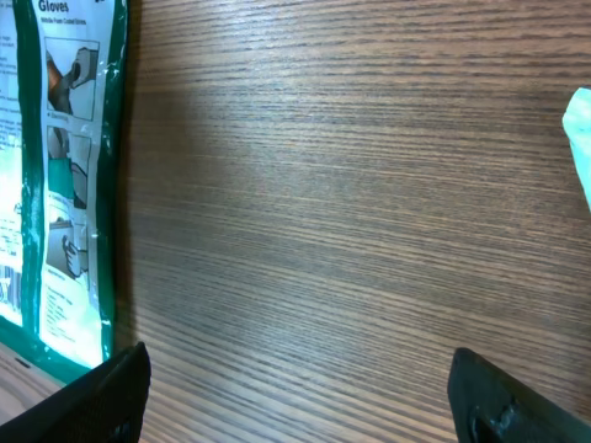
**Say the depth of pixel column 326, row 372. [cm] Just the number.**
18.2

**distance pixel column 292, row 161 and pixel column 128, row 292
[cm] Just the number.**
13.7

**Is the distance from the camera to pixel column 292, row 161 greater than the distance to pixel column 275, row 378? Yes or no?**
No

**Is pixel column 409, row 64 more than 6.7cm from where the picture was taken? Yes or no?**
Yes

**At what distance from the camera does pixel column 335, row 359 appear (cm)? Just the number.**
17.8

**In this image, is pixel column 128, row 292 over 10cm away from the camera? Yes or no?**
Yes

